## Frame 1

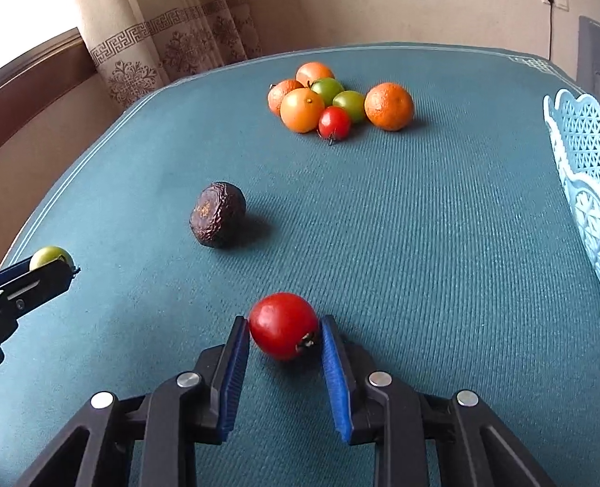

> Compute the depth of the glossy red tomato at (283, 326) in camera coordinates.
~10.8 centimetres
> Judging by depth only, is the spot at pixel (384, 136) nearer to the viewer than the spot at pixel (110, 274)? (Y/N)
N
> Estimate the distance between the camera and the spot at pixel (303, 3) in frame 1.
~102.9 centimetres
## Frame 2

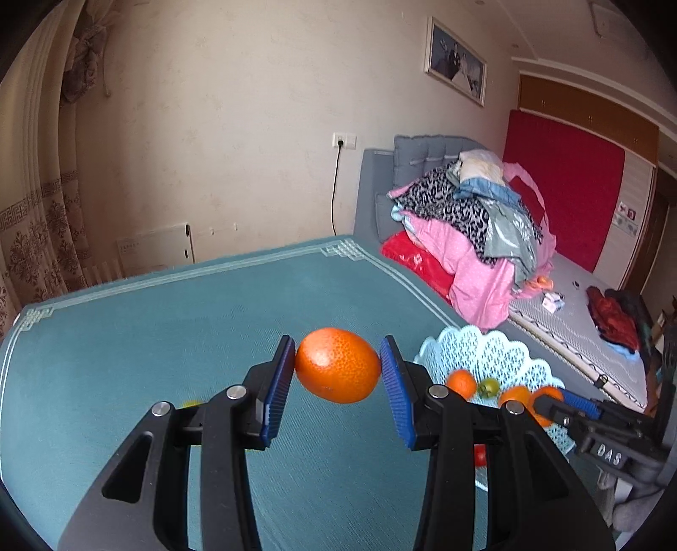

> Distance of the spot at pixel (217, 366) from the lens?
~26.3 centimetres
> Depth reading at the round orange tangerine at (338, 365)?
~11.0 centimetres
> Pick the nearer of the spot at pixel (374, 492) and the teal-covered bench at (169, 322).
the spot at pixel (374, 492)
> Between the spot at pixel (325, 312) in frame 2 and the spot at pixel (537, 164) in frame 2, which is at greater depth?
the spot at pixel (537, 164) in frame 2
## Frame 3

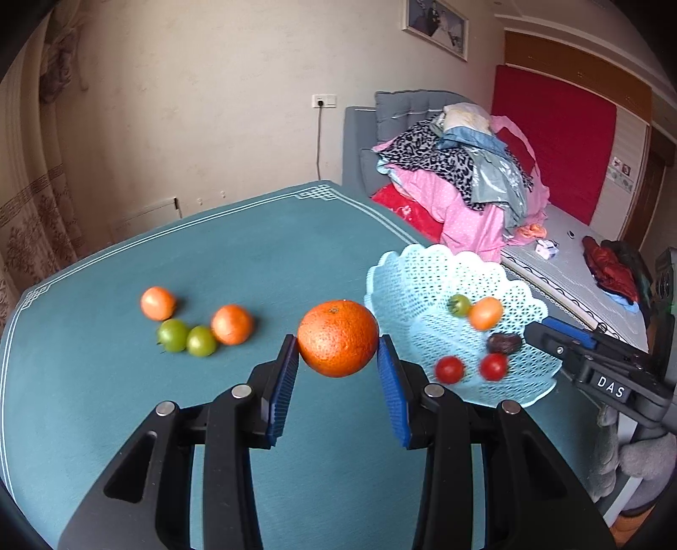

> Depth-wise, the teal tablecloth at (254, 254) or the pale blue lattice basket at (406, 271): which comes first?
the pale blue lattice basket
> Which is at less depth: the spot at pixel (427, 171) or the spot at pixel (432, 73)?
the spot at pixel (427, 171)
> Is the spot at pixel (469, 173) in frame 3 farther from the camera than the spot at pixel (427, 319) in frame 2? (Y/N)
Y
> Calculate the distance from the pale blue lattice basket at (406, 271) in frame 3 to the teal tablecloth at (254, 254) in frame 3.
~21.1 centimetres
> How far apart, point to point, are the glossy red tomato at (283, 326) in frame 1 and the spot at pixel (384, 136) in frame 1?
~17.2 centimetres
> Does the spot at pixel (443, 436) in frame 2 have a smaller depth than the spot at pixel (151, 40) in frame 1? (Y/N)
Y
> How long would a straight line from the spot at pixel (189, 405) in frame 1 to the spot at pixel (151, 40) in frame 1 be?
~85.7 centimetres
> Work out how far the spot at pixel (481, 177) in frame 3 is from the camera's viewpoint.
~101.5 centimetres
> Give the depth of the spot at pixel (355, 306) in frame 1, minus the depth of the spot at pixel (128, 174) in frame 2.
-75.2 centimetres
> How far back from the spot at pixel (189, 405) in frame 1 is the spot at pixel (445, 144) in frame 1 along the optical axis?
~12.6 centimetres
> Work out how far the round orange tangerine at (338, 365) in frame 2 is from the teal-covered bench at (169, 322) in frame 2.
~29.9 centimetres
